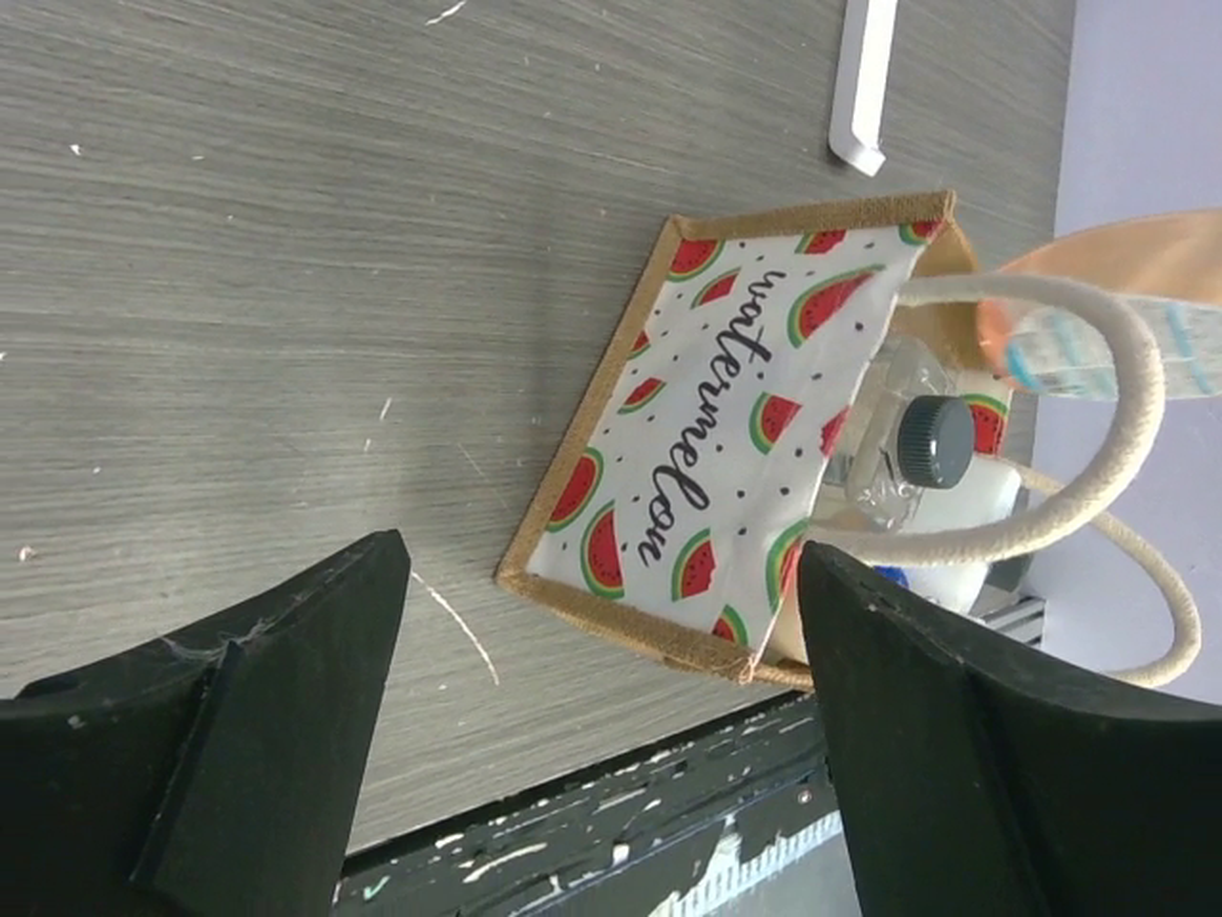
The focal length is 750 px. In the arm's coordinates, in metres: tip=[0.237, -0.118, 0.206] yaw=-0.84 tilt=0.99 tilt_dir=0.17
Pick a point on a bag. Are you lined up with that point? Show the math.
Bag: at (659, 539)
Going straight down, the gripper lands at: (297, 463)
Gap right in the picture ≈ 0.119 m
Gap up in the picture ≈ -0.031 m
Picture right, in the arm's axes = (cos(yaw), sin(yaw)) = (cos(-0.84), sin(-0.84)) = (0.667, -0.745)
Picture up, in the arm's axes = (-sin(yaw), cos(yaw)) = (0.745, 0.667)
Move = gap right · picture right + gap up · picture up = 0.119 · (0.667, -0.745) + (-0.031) · (0.745, 0.667) = (0.056, -0.109) m
New position = tip + move = (0.237, -0.118) + (0.056, -0.109) = (0.293, -0.227) m
Distance to move = √(0.056² + (-0.109)²) = 0.123 m
Lined up (within 0.02 m)? 0.123 ≥ 0.02, so no
